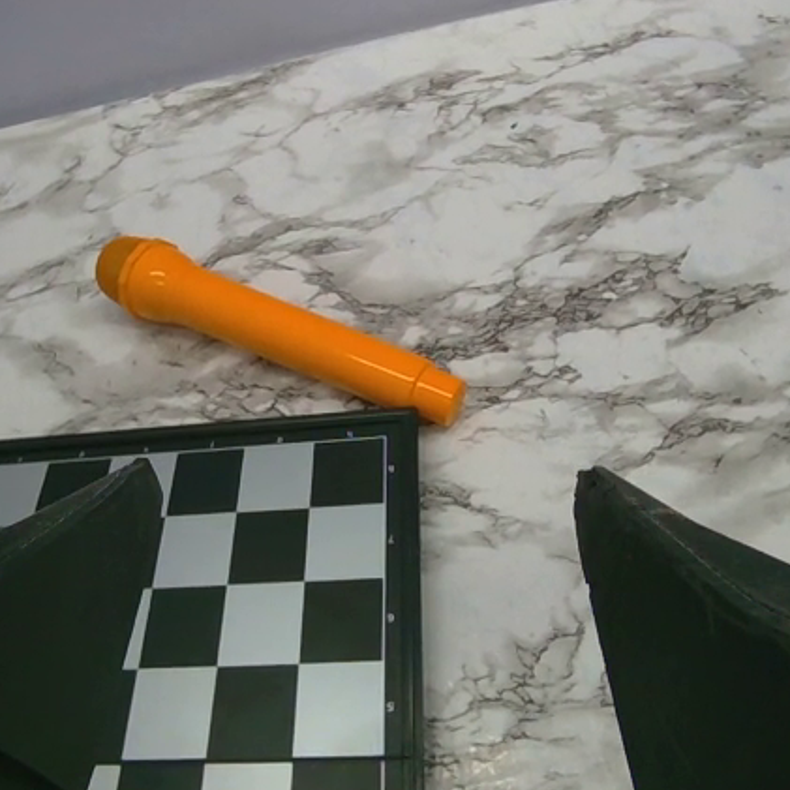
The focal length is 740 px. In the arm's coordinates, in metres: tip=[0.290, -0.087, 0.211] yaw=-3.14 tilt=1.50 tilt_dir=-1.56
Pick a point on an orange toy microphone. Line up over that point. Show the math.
Orange toy microphone: at (147, 274)
Going straight down, the gripper lands at: (448, 709)
Error right in the image ~ -0.157 m
Error up in the image ~ 0.225 m
Image right, in the arm's axes = (cos(yaw), sin(yaw)) = (cos(-3.14), sin(-3.14)) = (-1.000, -0.002)
Image up, in the arm's axes = (-sin(yaw), cos(yaw)) = (0.002, -1.000)
Move = error right * image right + error up * image up = -0.157 * (-1.000, -0.002) + 0.225 * (0.002, -1.000) = (0.157, -0.225) m
New position = tip + move = (0.290, -0.087) + (0.157, -0.225) = (0.447, -0.312) m
Distance to move = sqrt(0.157**2 + (-0.225)**2) = 0.274 m
Already lined up (within 0.02 m)? 0.274 >= 0.02, so no
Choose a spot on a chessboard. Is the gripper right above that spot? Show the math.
Chessboard: at (267, 715)
Going straight down, the gripper lands at: (448, 709)
Error right in the image ~ -0.071 m
Error up in the image ~ -0.005 m
Image right, in the arm's axes = (cos(yaw), sin(yaw)) = (cos(-3.14), sin(-3.14)) = (-1.000, -0.002)
Image up, in the arm's axes = (-sin(yaw), cos(yaw)) = (0.002, -1.000)
Move = error right * image right + error up * image up = -0.071 * (-1.000, -0.002) + (-0.005) * (0.002, -1.000) = (0.071, 0.005) m
New position = tip + move = (0.290, -0.087) + (0.071, 0.005) = (0.361, -0.082) m
Distance to move = sqrt(0.071**2 + 0.005**2) = 0.071 m
Lined up (within 0.02 m)? 0.071 >= 0.02, so no
